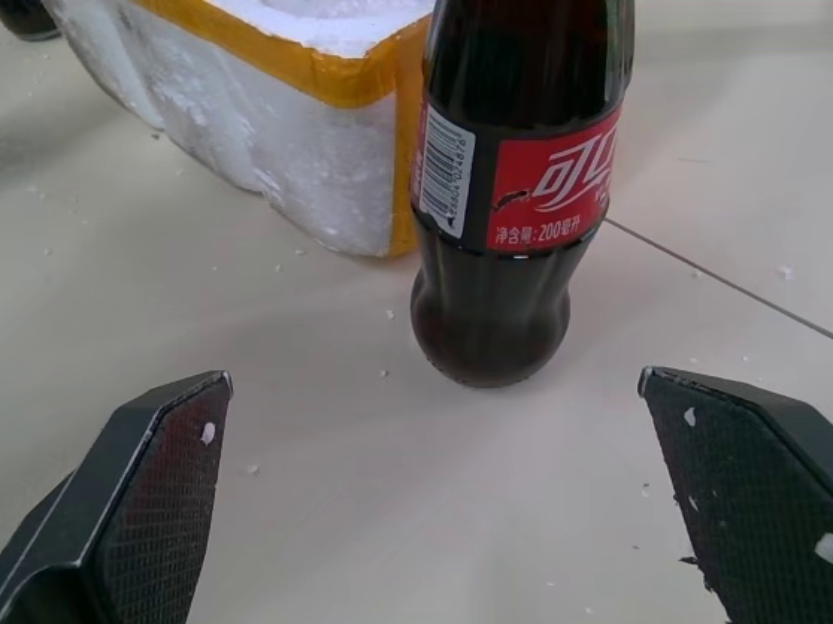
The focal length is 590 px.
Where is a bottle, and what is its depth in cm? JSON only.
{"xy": [526, 75], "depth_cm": 11.8}
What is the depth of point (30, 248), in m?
0.272
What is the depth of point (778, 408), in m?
0.074
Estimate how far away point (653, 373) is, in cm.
9.9
